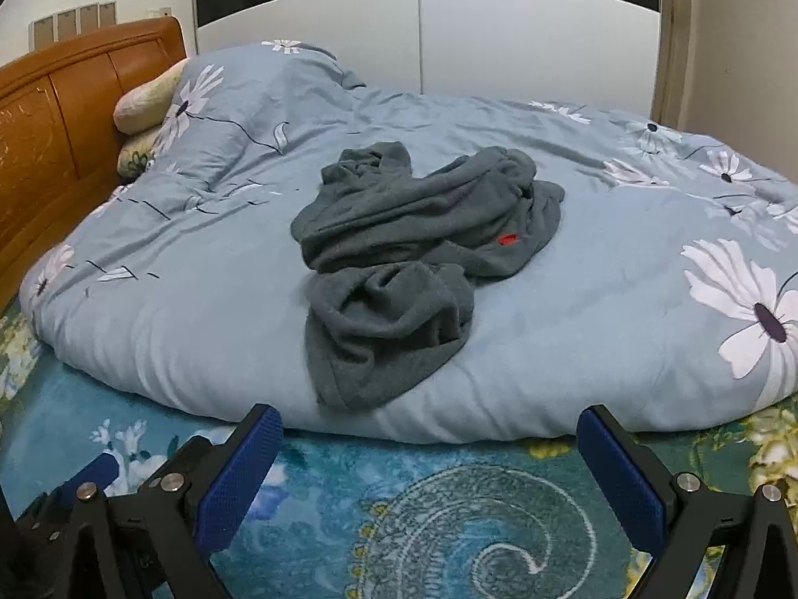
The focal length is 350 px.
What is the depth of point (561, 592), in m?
0.137
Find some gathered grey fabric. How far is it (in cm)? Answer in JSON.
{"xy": [395, 245], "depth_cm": 24.7}
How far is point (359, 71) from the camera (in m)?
1.155
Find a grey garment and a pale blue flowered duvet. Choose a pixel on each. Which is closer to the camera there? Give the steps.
Grey garment: pixel (383, 327), depth ~ 19.4 cm
Pale blue flowered duvet: pixel (693, 288), depth ~ 24.3 cm
Compare the depths: 19.4 < 24.3
Closer to the camera: grey garment
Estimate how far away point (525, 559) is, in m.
0.157
